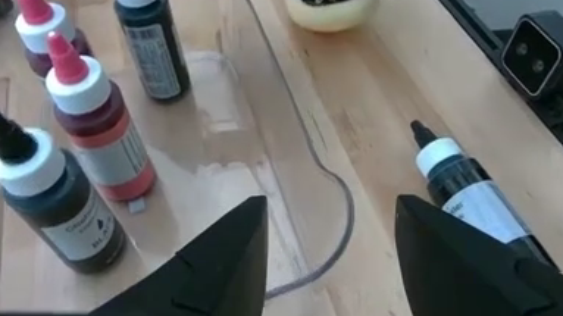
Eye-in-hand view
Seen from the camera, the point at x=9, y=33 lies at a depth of 15.8 inches.
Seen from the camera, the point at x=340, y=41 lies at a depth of 15.2 inches.
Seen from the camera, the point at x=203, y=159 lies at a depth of 12.7 inches.
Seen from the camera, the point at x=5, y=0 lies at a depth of 16.0 inches.
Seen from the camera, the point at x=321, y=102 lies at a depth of 13.7 inches.
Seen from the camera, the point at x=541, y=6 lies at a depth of 64.8 inches.
